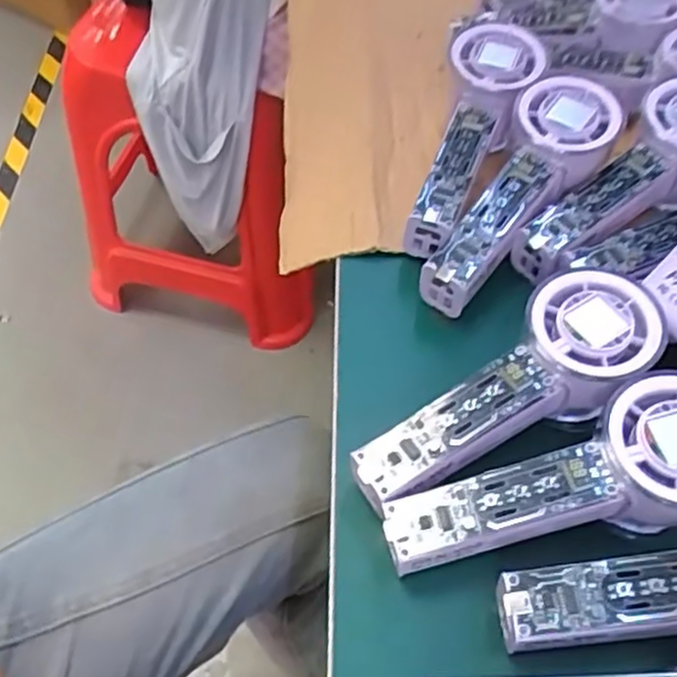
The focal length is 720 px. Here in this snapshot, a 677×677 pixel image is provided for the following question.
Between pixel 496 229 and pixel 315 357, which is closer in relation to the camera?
pixel 496 229

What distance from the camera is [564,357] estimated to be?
0.309m

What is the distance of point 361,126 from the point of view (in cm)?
51.5

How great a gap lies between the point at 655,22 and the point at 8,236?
4.293 feet

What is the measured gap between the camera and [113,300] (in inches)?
53.30

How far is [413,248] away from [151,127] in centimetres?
71.3

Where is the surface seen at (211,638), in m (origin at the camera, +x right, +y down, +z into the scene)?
(-0.091, 0.215, 0.516)

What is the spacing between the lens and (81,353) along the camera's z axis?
4.449 feet

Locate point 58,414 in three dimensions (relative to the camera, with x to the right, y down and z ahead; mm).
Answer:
(-543, 148, 1395)

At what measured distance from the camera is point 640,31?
0.446 metres

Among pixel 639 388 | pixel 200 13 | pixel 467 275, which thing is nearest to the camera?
pixel 639 388

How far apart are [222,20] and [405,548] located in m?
0.827

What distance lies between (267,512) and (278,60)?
2.013 feet

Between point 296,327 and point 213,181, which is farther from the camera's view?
point 296,327

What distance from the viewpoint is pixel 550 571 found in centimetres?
27.7

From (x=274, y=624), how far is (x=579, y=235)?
0.464 meters

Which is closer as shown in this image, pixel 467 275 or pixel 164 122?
pixel 467 275

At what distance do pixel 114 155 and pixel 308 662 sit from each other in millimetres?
769

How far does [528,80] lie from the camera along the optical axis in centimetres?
40.4

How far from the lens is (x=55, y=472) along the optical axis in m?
1.423

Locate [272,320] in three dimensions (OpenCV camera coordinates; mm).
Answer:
(-115, -32, 1246)

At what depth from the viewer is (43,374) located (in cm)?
137.5

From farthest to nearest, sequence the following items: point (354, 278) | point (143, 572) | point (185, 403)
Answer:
point (185, 403) > point (143, 572) > point (354, 278)
